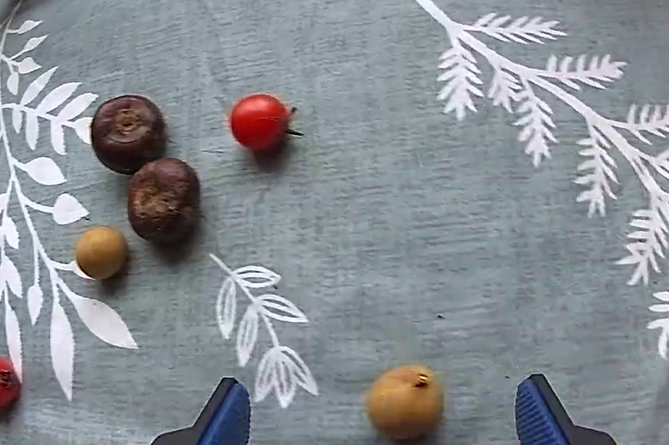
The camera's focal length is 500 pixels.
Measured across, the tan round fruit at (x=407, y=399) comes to one inch.
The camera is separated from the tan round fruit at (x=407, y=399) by seven inches.
